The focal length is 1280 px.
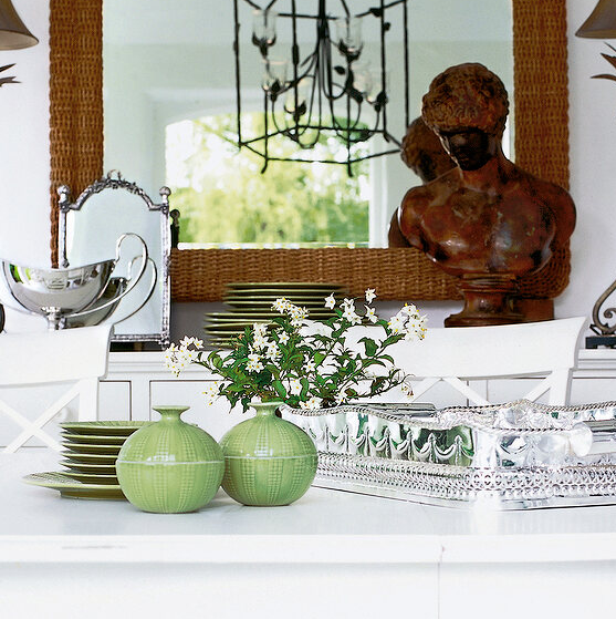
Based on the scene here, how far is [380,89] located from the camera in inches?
124

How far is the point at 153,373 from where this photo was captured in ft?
9.14

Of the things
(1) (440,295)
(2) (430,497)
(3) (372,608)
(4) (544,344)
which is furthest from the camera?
(1) (440,295)

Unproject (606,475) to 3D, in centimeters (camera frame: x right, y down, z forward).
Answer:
(33, 18, 139)

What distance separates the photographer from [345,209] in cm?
314

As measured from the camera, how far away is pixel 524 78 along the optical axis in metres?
3.14

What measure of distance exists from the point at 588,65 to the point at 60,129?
1.29 m

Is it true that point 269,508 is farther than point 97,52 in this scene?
No

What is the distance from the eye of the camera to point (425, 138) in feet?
10.1

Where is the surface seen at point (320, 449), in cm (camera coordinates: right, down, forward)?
(2, 19, 171)

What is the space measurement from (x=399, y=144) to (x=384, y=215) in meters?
0.17

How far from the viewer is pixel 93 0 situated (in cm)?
315

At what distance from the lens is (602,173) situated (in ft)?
10.4

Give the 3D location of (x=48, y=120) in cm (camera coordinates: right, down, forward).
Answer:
(-63, -46, 314)

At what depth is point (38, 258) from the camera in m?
3.13

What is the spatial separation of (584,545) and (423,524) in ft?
0.55

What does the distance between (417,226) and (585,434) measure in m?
1.64

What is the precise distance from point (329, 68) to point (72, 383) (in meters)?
1.02

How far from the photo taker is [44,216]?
3.13 m

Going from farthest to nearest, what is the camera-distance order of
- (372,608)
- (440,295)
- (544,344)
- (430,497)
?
(440,295) > (544,344) > (430,497) > (372,608)

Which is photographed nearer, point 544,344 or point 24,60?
point 544,344

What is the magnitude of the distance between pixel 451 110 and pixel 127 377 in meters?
0.94

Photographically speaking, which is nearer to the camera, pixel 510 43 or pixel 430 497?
pixel 430 497
